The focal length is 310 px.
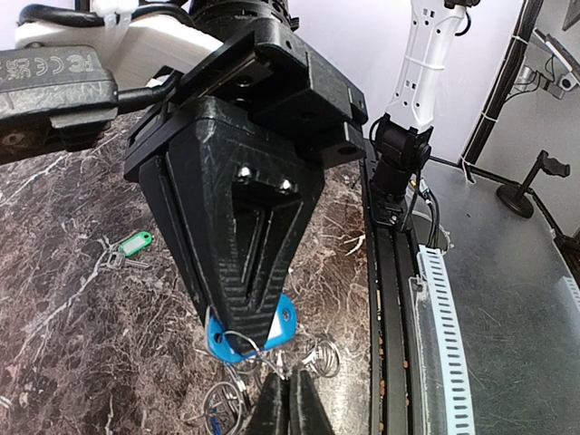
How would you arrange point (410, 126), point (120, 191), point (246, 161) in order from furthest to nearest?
point (120, 191)
point (410, 126)
point (246, 161)

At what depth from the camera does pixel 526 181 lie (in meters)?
0.579

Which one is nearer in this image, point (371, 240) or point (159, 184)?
point (159, 184)

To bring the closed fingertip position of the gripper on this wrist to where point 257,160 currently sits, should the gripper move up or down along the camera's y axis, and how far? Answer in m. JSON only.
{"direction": "up", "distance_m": 0.074}

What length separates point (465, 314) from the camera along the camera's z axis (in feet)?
1.166

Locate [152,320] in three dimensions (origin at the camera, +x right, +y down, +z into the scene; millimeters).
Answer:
(-136, 105, 294)

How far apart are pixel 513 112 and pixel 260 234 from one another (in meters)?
0.907

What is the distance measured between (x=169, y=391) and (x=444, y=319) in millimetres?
328

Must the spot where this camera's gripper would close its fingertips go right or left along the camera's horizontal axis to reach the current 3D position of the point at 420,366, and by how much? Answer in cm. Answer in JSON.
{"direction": "right", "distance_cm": 15.1}

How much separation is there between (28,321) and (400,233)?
1.691 ft

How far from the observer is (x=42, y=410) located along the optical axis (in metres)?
0.190

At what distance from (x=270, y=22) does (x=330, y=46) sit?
1.952 feet

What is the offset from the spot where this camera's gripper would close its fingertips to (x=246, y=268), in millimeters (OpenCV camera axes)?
(-17, -35, 29)

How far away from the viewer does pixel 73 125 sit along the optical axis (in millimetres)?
69

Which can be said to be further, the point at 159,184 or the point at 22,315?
the point at 22,315

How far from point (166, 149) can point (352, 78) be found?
617mm

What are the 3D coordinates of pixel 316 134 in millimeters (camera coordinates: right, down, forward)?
(13, -33, 117)

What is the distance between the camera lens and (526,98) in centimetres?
63.5

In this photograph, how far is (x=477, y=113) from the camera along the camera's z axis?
1.978 feet

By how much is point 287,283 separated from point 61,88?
0.326 meters

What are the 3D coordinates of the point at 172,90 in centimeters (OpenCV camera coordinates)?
(-4.2, -5.0, 10.8)

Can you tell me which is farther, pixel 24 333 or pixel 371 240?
pixel 371 240

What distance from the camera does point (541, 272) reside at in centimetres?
44.4

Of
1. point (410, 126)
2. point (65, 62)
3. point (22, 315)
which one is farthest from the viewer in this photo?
point (410, 126)

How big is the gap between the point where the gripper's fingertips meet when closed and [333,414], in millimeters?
208

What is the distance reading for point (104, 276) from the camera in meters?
0.319

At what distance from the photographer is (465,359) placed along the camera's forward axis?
30.3 cm
